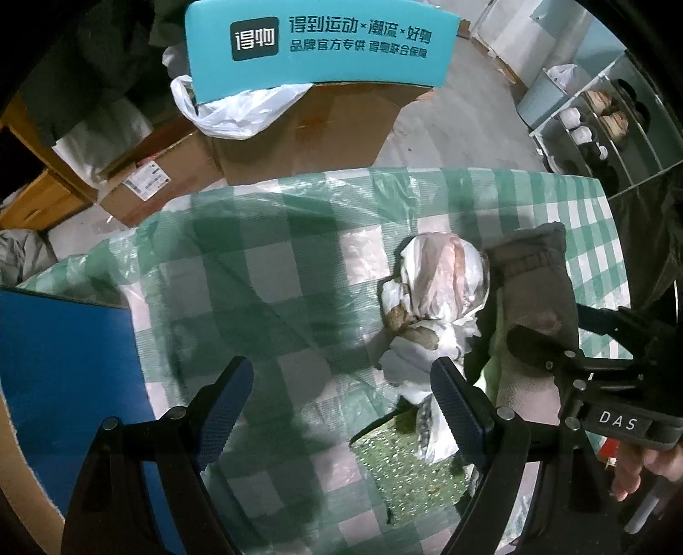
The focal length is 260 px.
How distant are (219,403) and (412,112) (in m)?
0.873

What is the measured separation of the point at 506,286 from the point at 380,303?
0.086 metres

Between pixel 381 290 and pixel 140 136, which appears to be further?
pixel 140 136

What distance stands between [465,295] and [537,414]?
0.091 m

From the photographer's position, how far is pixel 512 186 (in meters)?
0.194

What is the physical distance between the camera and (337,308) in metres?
0.164

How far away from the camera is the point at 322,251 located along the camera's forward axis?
16.3cm

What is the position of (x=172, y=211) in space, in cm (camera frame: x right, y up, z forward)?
(-10.6, 4.8, 13.6)

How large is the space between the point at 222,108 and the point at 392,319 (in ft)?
0.951

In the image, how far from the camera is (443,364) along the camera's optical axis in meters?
0.101

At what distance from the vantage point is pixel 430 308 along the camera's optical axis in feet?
0.480

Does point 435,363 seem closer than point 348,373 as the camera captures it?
Yes

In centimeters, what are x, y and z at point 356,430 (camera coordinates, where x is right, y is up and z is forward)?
(1.1, -9.5, 15.6)

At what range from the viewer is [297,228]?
0.158 meters

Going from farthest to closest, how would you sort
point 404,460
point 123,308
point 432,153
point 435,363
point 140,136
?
point 432,153 → point 140,136 → point 404,460 → point 123,308 → point 435,363

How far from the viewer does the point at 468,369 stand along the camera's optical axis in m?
0.169

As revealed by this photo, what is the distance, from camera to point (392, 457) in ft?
0.499

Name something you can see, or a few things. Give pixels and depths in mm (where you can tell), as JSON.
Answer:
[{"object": "blue-flapped cardboard box", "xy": [64, 363]}, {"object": "shelf", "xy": [597, 115]}, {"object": "garment", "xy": [532, 278], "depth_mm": 133}, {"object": "teal sign", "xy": [319, 38]}]
